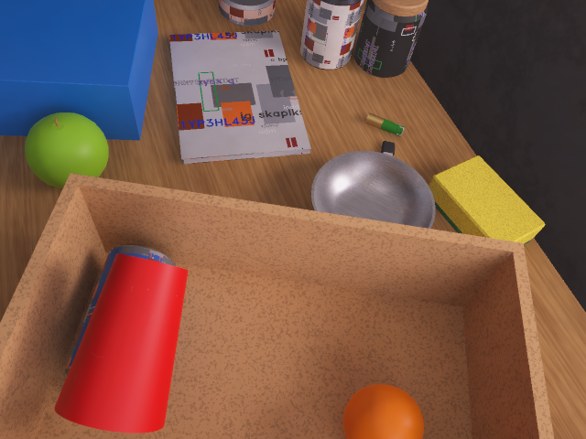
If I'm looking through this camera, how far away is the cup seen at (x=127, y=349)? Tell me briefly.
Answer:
Depth: 34.9 centimetres.
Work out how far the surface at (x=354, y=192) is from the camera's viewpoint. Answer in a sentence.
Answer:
The depth is 61.2 centimetres.
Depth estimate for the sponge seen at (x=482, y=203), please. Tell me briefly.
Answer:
Close to 58.0 centimetres.
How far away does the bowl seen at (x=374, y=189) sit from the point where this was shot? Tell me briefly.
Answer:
Approximately 61.5 centimetres.
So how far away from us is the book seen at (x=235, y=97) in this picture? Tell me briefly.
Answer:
Somewhere near 67.2 centimetres.
